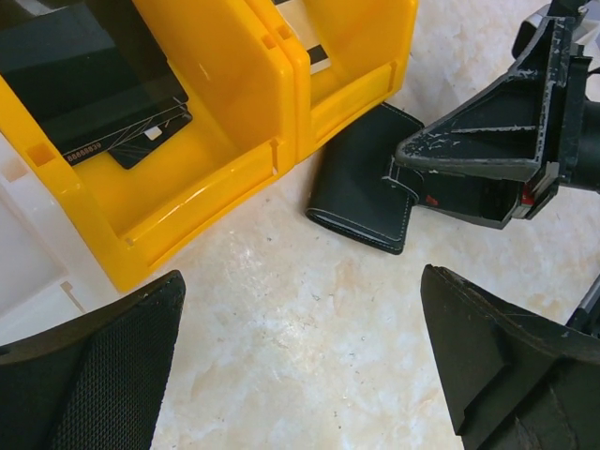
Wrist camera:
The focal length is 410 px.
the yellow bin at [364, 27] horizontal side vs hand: right
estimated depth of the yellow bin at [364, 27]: 11 in
